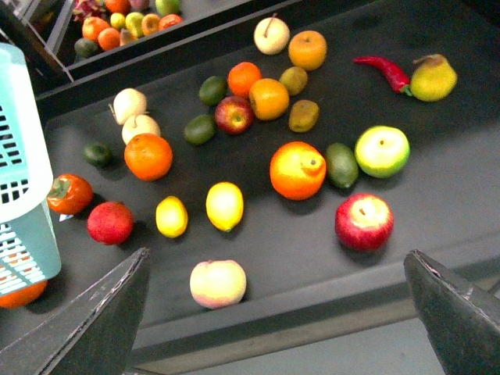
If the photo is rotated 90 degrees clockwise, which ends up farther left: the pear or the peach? the peach
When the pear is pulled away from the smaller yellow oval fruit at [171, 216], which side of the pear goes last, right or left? left
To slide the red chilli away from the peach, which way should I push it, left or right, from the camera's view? right
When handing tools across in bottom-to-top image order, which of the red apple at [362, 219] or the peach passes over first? the peach
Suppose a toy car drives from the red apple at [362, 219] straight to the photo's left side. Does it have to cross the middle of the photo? yes
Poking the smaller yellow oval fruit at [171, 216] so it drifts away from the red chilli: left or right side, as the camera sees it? right
